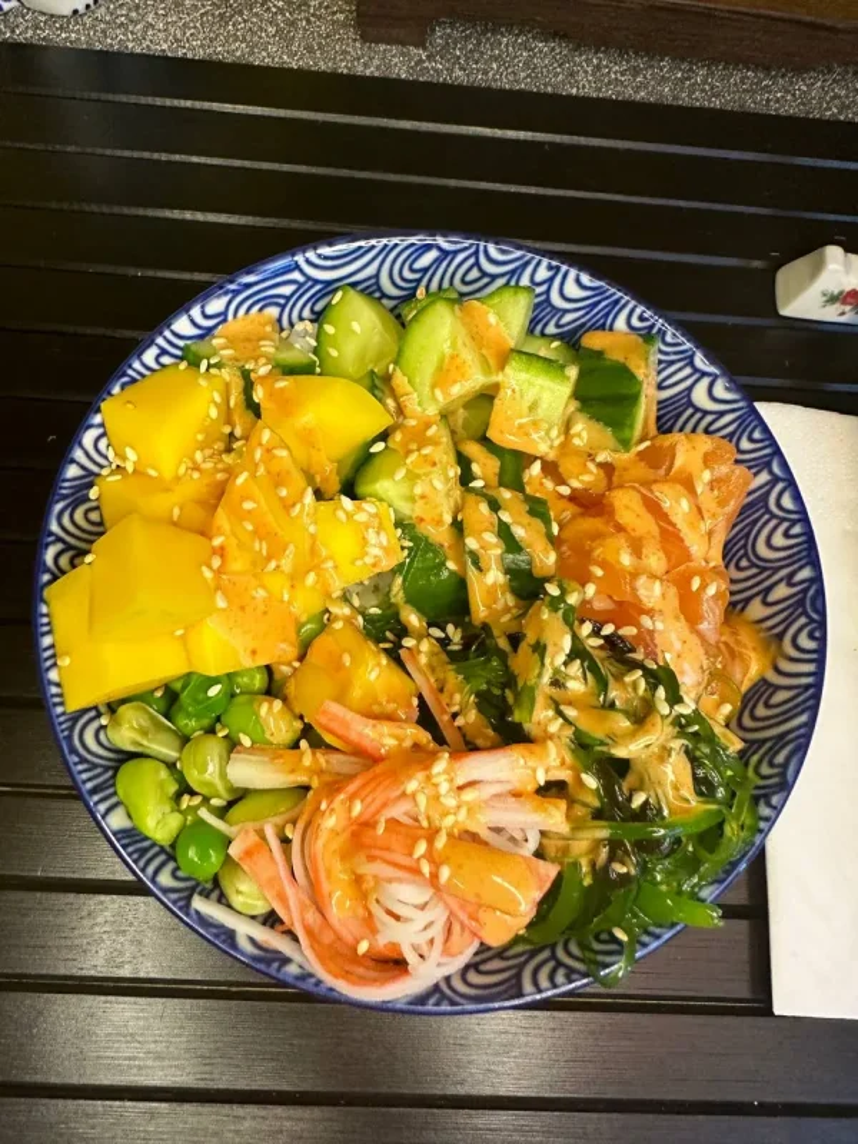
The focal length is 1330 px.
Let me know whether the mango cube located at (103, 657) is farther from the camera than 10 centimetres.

yes

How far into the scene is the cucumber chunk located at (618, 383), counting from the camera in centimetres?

30.1 centimetres

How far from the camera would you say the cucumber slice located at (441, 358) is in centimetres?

29.5 centimetres

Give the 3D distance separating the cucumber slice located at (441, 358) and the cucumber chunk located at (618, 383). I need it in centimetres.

4.1 centimetres

